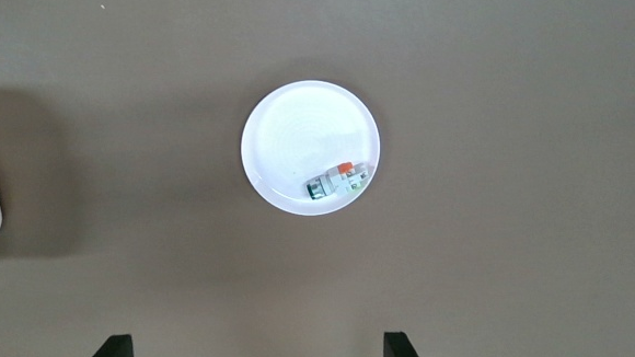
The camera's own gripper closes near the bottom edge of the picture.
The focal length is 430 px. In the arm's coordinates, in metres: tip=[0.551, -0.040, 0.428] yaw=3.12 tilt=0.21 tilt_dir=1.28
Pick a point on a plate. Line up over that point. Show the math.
Plate: at (310, 127)
Where the gripper would land: (293, 130)
Offset right in the image: about 0.022 m
Offset up in the image: about 0.003 m
Image right, in the arm's axes = (cos(yaw), sin(yaw)) = (cos(3.12), sin(3.12)) = (-1.000, 0.022)
Image up, in the arm's axes = (-sin(yaw), cos(yaw)) = (-0.022, -1.000)
Move = offset right * image right + offset up * image up = 0.022 * (-1.000, 0.022) + 0.003 * (-0.022, -1.000) = (-0.022, -0.003) m
Goal = tip + move = (0.551, -0.040) + (-0.022, -0.003) = (0.529, -0.043) m
Length of the move = sqrt((-0.022)^2 + (-0.003)^2) = 0.022 m
Lined up before the move (within 0.02 m)? 0.022 >= 0.02, so no
